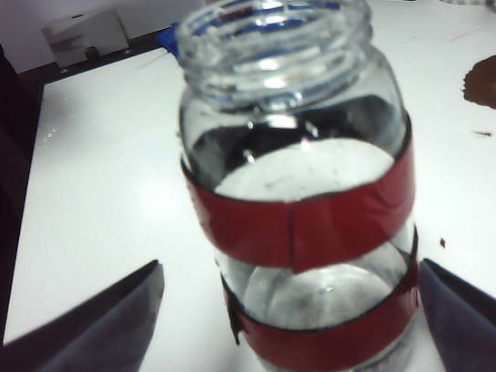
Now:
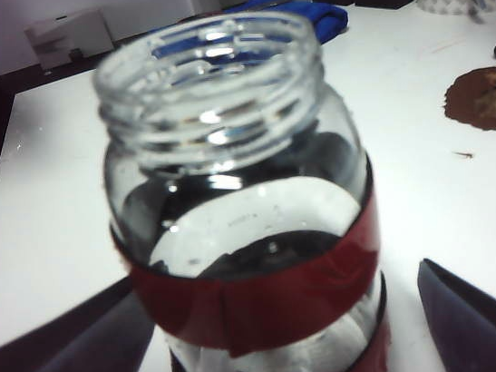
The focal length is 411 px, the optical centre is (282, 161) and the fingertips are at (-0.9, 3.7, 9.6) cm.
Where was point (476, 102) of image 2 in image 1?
[494, 85]
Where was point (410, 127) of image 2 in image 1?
[429, 109]
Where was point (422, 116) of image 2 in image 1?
[440, 99]
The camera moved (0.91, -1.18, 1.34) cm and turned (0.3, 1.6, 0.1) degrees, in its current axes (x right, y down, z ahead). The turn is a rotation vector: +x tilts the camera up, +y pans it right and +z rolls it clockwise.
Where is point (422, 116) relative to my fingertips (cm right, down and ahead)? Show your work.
Same point in image 1: (440, 99)
Lens distortion: small
With the camera's turn undone = (440, 99) rotated by (-0.3, -1.6, -0.1) degrees = (427, 102)
Parallax in y = 102 - 116 = -14 px
Pixels from centre = 102 - 161 = -59 px
Depth = (focal length · move down - pixels from centre · move ahead) / parallax = (411 · (-1.18) - (-59) · 1.34) / (-14) = (-484.98 - (-79.06)) / (-14) = -405.92 / (-14) = 29.0 cm
Right of the camera = (x - centre x) · depth / focal length = (422 - 282) · 29.0 / 411 = 9.9 cm
Down from the camera = (y - centre y) · depth / focal length = (116 - 161) · 29.0 / 411 = -3.2 cm
Offset = (right, down, depth) - fingertips = (9.9, -3.2, 29.0) - (-0.9, 3.7, 9.6) = (10.8, -6.9, 19.4) cm
Would the fingertips close on that exact spot? no
